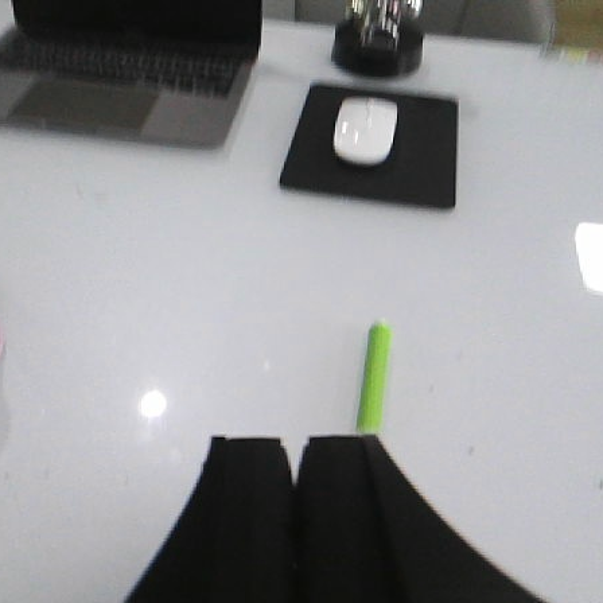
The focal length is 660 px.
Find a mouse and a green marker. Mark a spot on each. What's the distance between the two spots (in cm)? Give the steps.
Mouse: pixel (364, 131), depth ≈ 63.8 cm
Green marker: pixel (370, 416), depth ≈ 44.3 cm
Offset in the image plane ≈ 24.3 cm
Depth offset = 63.8 − 44.3 = 19.5 cm
Total distance = √(offset in the image plane² + depth offset²) = √(24.3² + 19.5²) = 31.2 cm
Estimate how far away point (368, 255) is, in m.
0.56
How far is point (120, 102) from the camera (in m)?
0.69
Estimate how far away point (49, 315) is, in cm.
49.9
